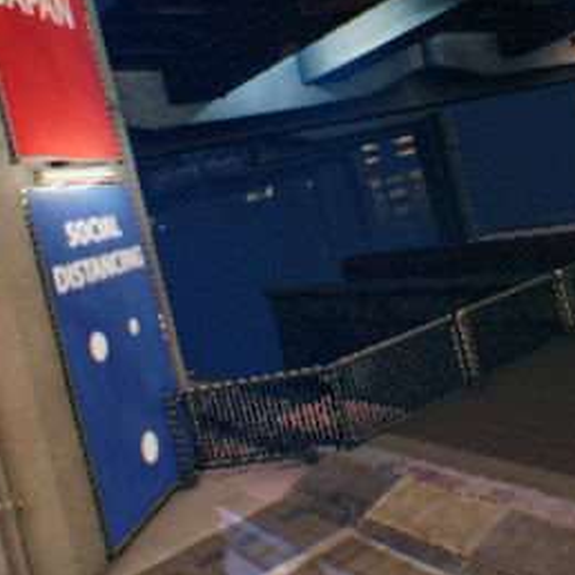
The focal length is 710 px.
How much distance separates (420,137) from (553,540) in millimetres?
47720

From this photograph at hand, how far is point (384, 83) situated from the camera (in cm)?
2822

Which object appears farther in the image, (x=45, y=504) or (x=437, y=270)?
(x=437, y=270)

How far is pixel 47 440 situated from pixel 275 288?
23.0 m

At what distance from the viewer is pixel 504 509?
7190mm

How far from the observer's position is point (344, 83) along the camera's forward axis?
27209 millimetres

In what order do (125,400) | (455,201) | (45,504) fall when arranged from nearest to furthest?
(45,504)
(125,400)
(455,201)

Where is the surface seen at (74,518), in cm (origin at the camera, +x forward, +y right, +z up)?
(838, -231, -244)

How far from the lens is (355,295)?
86.3 ft

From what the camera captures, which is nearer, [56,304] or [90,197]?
[56,304]

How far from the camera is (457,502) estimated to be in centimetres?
764

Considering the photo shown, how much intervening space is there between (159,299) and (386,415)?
3.99 m

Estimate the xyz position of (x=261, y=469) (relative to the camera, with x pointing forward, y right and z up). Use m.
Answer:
(10.70, -0.34, -2.50)

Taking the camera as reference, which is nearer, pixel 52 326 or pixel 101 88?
pixel 52 326

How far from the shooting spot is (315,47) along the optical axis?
24.9 meters

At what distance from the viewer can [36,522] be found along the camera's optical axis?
8.08 m

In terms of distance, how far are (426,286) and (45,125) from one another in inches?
614

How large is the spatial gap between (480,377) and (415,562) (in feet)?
14.5

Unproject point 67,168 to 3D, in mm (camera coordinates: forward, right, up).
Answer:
(9980, -3054, 1731)

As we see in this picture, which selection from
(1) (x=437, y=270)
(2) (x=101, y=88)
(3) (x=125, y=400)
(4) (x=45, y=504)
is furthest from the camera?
(1) (x=437, y=270)

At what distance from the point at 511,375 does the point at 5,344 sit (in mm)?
7299

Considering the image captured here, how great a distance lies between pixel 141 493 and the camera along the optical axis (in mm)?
9681

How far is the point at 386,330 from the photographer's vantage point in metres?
25.4
